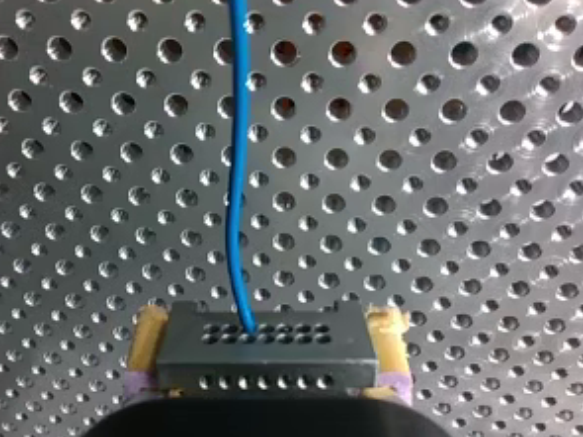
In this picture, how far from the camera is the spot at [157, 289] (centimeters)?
Approximately 27.1 centimeters.
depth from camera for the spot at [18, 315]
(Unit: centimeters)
Approximately 28.7 centimeters.
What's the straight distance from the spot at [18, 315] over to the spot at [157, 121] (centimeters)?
Approximately 13.4 centimeters.
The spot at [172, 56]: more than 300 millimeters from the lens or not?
No.
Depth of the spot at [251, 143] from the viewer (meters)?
Approximately 0.228 meters.
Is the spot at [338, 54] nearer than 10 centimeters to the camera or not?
No.
